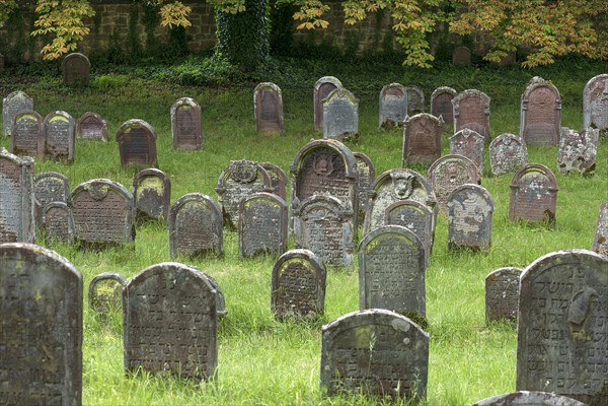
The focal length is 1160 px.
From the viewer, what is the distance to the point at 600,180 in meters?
18.5

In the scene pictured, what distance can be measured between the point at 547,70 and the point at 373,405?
22.5 meters

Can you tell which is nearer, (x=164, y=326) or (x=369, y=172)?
(x=164, y=326)

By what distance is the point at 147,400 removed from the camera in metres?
7.41

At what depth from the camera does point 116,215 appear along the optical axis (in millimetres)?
13820

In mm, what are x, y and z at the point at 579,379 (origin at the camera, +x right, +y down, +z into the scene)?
(1798, 1149, 7570)

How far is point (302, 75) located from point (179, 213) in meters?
15.1

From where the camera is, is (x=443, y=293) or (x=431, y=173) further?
(x=431, y=173)

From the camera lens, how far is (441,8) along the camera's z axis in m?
30.5

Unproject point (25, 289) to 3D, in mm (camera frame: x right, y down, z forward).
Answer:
(-1615, 503, 6727)

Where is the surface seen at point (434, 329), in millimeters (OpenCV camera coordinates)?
(1191, 1154, 10594)

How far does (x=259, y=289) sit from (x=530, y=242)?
165 inches

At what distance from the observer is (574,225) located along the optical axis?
15.5 metres

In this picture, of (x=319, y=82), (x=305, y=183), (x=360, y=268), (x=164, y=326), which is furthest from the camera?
(x=319, y=82)

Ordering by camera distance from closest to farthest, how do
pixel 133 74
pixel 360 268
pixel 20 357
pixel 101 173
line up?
pixel 20 357
pixel 360 268
pixel 101 173
pixel 133 74

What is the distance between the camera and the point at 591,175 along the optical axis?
18.7 meters

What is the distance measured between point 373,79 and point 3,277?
2210 cm

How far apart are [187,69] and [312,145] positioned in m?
13.9

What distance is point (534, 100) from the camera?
2092cm

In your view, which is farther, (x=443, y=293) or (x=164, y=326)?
(x=443, y=293)

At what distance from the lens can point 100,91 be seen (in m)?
26.3

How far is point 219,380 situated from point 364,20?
23508 mm

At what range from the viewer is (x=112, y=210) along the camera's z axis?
544 inches
